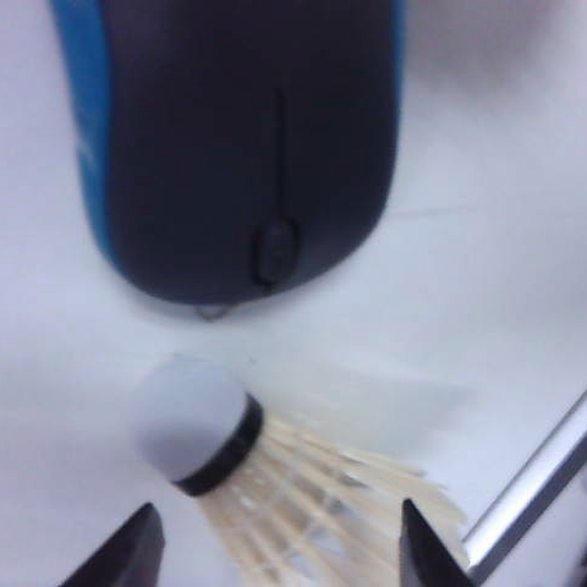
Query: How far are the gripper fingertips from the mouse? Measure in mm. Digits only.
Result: 64
